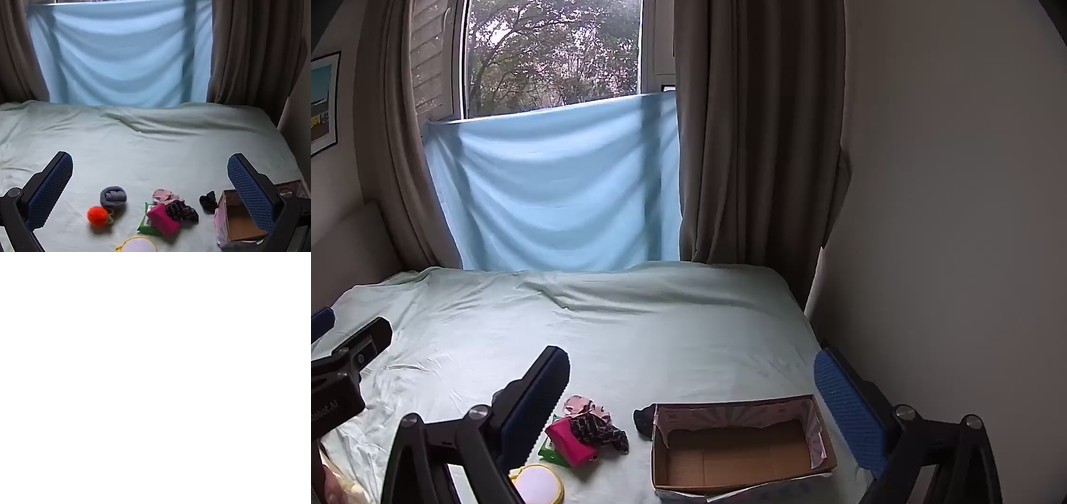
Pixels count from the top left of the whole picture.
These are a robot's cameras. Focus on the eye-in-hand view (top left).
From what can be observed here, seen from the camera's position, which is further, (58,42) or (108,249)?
(58,42)

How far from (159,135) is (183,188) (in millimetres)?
314

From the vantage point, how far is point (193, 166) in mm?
755

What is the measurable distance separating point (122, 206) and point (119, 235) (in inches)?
4.58

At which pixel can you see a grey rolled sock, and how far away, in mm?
[114, 197], 572 mm

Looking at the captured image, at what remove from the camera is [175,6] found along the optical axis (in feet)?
2.885

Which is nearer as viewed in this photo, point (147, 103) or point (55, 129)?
point (55, 129)

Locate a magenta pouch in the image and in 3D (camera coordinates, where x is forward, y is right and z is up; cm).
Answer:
(163, 219), at (51.7, 2.6, -29.2)

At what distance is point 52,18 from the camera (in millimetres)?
916

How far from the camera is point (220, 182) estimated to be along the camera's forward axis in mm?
682

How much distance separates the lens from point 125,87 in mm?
1168

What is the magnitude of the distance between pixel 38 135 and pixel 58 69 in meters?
0.493

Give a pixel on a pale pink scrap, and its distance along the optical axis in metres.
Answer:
(162, 195), 0.618 metres

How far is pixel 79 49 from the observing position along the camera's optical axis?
1.036m

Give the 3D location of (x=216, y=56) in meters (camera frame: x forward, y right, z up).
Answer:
(0.870, 0.321, 0.357)

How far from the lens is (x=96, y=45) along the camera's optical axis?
102.4cm

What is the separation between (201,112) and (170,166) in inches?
13.92

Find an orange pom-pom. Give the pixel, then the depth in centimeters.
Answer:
(97, 215), 51.6 centimeters

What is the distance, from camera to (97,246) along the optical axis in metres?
0.481

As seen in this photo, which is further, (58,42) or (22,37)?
(58,42)

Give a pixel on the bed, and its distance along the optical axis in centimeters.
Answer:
[121,146], 85.7 centimeters

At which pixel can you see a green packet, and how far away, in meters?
(146, 222), 0.544 meters

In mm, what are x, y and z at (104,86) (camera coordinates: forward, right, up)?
(1169, -339, 263)
